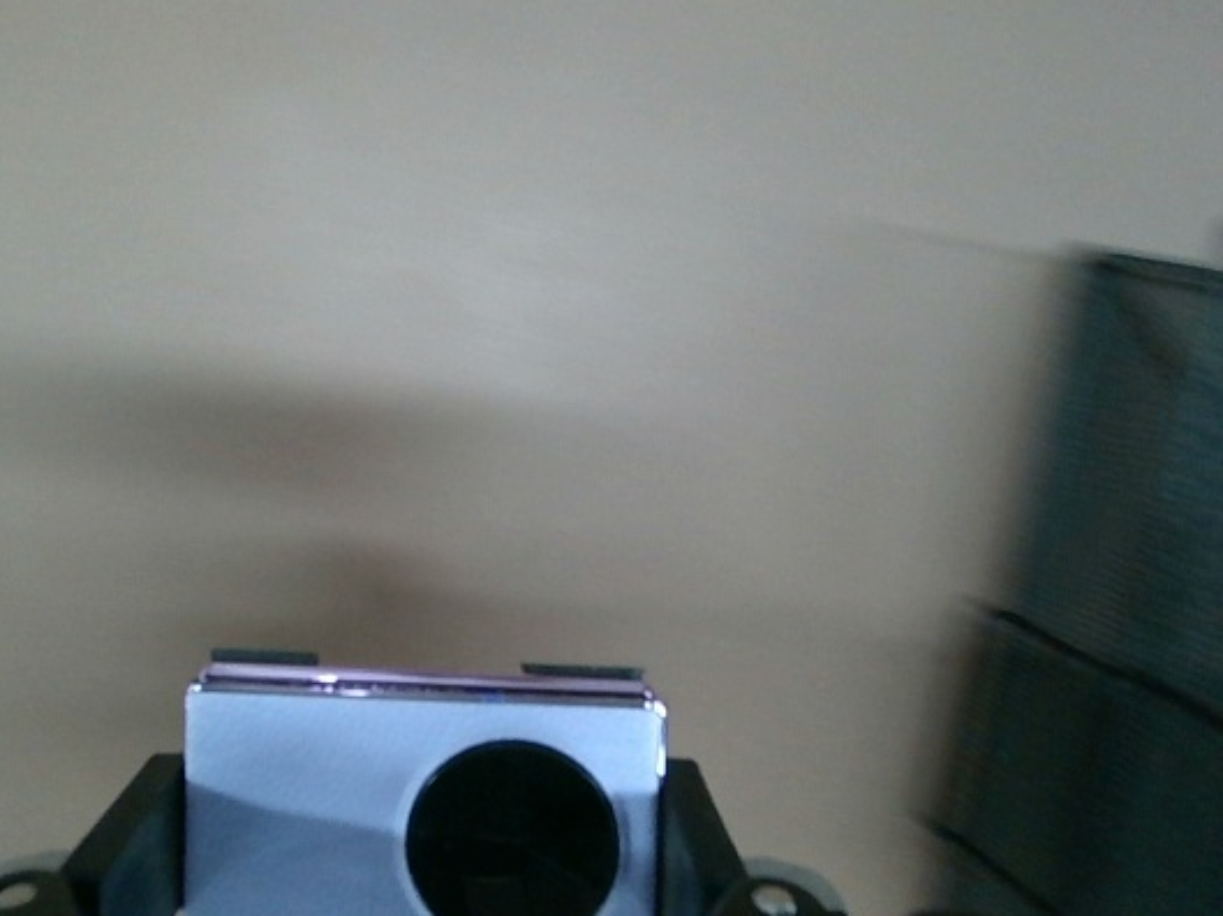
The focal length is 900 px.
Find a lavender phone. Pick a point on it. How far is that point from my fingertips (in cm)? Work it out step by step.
Where the fingertips would meet: at (430, 787), depth ≈ 16.4 cm
Lavender phone: at (426, 866), depth ≈ 13.2 cm
Forward = object depth − fingertip depth = 13.2 − 16.4 = -3.2 cm
Right of the fingertips ≈ 0.1 cm
Down from the fingertips ≈ 0.0 cm
Distance = √(forward² + right² + down²) = √((-3.2)² + 0.1² + 0.0²) = 3.2 cm
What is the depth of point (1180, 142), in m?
0.319
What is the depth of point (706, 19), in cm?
29.7
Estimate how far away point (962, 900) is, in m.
0.332
